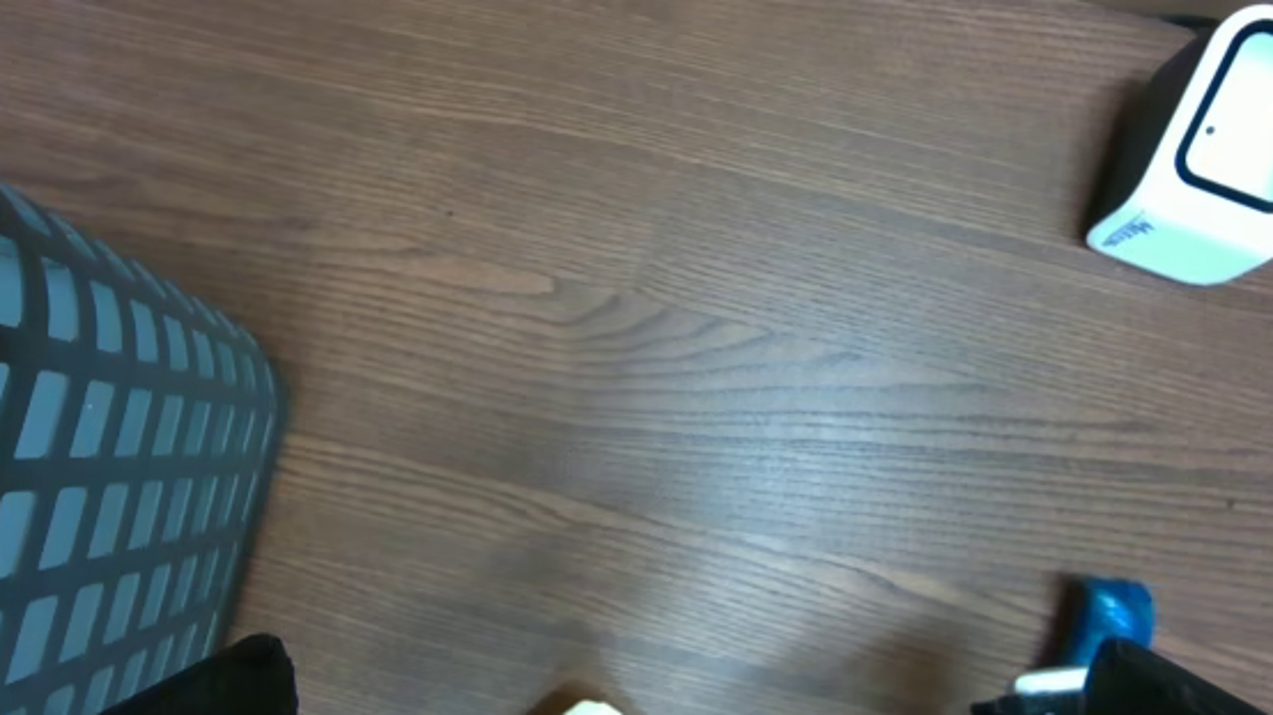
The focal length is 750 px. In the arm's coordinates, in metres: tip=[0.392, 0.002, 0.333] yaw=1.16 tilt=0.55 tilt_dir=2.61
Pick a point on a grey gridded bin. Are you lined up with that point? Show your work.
Grey gridded bin: at (109, 389)
Where the gripper would land: (632, 525)
Offset right in the image ≈ -0.175 m
Offset up in the image ≈ 0.054 m
Image right, in the arm's axes = (cos(yaw), sin(yaw)) = (cos(1.16), sin(1.16)) = (0.399, 0.917)
Image up, in the arm's axes = (-sin(yaw), cos(yaw)) = (-0.917, 0.399)
Move = offset right × image right + offset up × image up = -0.175 × (0.399, 0.917) + 0.054 × (-0.917, 0.399) = (-0.119, -0.139) m
Goal = tip + move = (0.392, 0.002) + (-0.119, -0.139) = (0.273, -0.137) m
Length of the move = √((-0.119)² + (-0.139)²) = 0.183 m
Lined up (within 0.02 m)? 0.183 ≥ 0.02, so no
